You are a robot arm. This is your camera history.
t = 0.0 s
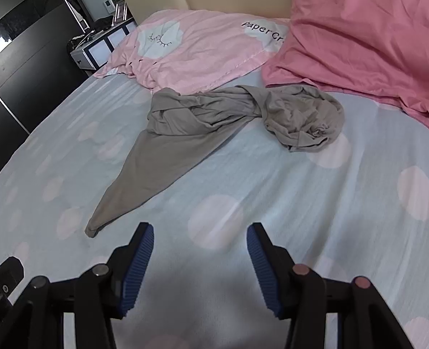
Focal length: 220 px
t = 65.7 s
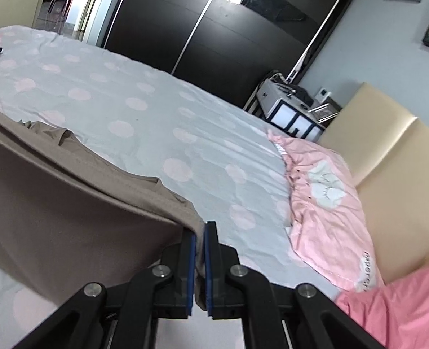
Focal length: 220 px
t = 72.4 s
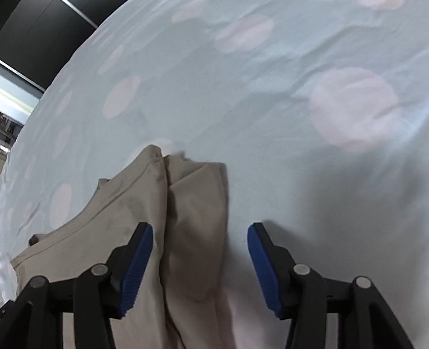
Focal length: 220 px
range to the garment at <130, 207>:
181 millimeters
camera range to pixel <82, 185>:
251 millimeters
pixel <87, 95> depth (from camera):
347 millimeters
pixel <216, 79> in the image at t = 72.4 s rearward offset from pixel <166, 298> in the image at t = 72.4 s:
67 millimeters
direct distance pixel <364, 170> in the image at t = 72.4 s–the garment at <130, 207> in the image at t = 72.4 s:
182 millimeters
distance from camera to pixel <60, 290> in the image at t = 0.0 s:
63 millimeters
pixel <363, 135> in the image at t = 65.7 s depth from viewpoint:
880 millimeters
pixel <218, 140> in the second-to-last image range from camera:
702 millimeters
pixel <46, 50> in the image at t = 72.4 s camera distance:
1062 millimeters
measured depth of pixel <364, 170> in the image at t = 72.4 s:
118 millimeters
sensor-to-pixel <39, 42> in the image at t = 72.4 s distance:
980 millimeters
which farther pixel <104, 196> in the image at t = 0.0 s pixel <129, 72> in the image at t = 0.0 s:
pixel <129, 72> in the image at t = 0.0 s
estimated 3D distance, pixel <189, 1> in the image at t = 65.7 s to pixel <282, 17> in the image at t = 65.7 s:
792 millimeters
